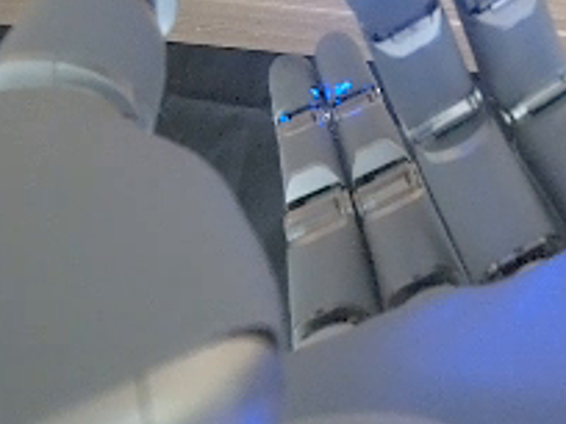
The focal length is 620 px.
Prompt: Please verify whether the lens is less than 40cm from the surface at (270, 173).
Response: Nope

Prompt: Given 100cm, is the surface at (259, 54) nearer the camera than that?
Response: Yep

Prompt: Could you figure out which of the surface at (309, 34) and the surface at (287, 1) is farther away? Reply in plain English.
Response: Comparing the surface at (309, 34) with the surface at (287, 1), the object at greater depth is the surface at (309, 34).

